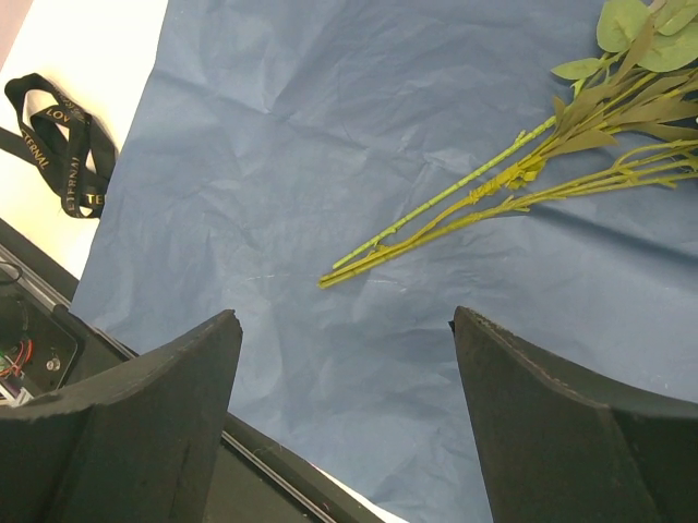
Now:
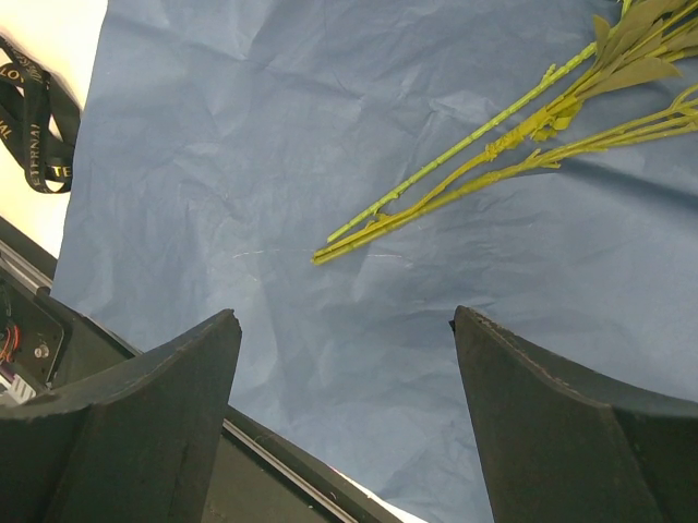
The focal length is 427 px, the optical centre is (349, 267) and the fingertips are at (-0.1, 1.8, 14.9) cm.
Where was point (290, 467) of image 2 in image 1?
[286, 480]
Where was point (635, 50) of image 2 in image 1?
[584, 124]
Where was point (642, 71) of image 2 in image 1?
[590, 139]
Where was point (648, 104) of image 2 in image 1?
[596, 164]
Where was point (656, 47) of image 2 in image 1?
[599, 122]
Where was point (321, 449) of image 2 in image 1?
[318, 457]
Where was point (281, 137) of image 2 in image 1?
[296, 178]
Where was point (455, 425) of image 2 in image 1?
[441, 432]
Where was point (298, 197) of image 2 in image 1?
[308, 230]
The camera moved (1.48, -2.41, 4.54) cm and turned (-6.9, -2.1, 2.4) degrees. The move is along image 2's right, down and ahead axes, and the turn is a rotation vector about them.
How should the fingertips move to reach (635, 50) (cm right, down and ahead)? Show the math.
Match in image 1: (584, 124)
Lens distortion: small
With the camera's turn undone = (584, 124) rotated by (6.9, 2.1, -2.4) degrees = (610, 49)
Disparity in x = 610 − 635 = -25 px
Pixels from centre = 610 − 349 = 261 px
Depth = (focal length × move right − pixels from centre × move ahead) ÷ disparity = (427 × 1.48 − 261 × 4.54) ÷ (-25) = (631.96 − 1184.94) ÷ (-25) = -552.98 ÷ (-25) = 22.1 cm
Right of the camera ≈ 14.9 cm
Down from the camera ≈ -11.4 cm
From the fingertips = (right, down, depth) − fingertips = (14.9, -11.4, 22.1) − (-0.1, 1.8, 14.9) = (15.0, -13.2, 7.2) cm
Between the fingers? no
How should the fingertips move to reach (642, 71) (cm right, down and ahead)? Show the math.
Match in image 1: (590, 139)
Lens distortion: small
With the camera's turn undone = (590, 139) rotated by (6.9, 2.1, -2.4) degrees = (616, 66)
Disparity in x = 616 − 642 = -26 px
Pixels from centre = 616 − 349 = 267 px
Depth = (focal length × move right − pixels from centre × move ahead) ÷ disparity = (427 × 1.48 − 267 × 4.54) ÷ (-26) = (631.96 − 1212.18) ÷ (-26) = -580.22 ÷ (-26) = 22.3 cm
Right of the camera ≈ 15.5 cm
Down from the camera ≈ -10.4 cm
From the fingertips = (right, down, depth) − fingertips = (15.5, -10.4, 22.3) − (-0.1, 1.8, 14.9) = (15.6, -12.2, 7.4) cm
Between the fingers? no
